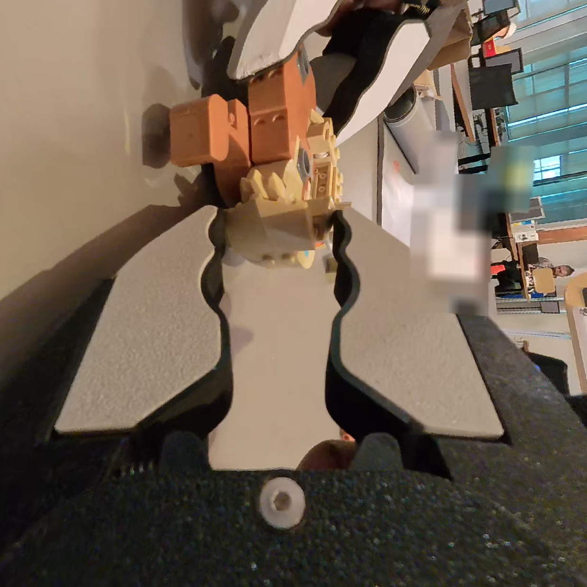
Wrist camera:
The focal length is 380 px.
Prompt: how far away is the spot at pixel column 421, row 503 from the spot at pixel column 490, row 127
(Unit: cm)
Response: Approximately 534.1 cm

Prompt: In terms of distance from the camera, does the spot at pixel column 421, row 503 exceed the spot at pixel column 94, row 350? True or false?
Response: False

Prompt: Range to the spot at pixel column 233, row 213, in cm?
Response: Approximately 13.7 cm

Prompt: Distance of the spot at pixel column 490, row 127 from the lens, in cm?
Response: Approximately 440.3 cm

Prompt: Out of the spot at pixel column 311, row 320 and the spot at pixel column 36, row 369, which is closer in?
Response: The spot at pixel column 36, row 369

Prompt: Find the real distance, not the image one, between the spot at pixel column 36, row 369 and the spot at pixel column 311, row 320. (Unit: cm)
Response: Approximately 16.8 cm

